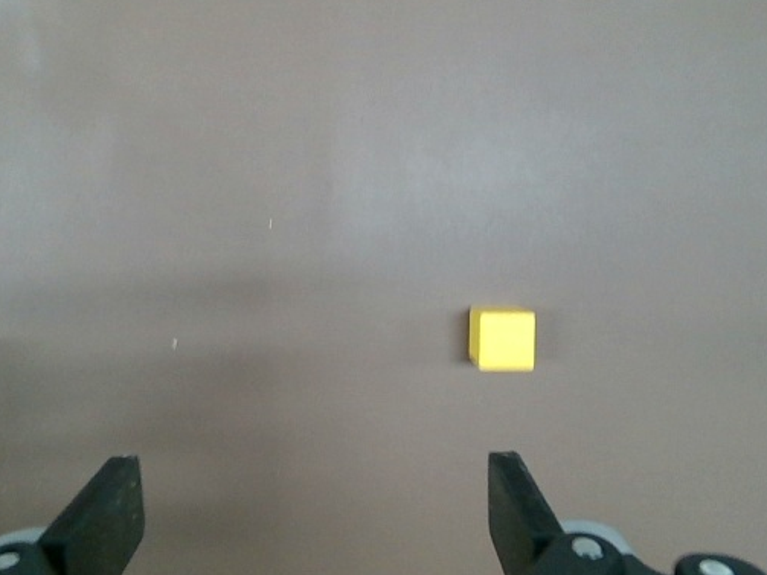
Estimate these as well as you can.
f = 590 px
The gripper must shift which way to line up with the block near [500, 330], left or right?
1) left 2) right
2
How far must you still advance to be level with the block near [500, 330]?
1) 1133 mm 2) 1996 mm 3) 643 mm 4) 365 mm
4
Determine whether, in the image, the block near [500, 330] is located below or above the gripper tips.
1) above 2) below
1
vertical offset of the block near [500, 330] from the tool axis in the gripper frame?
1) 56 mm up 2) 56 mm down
2
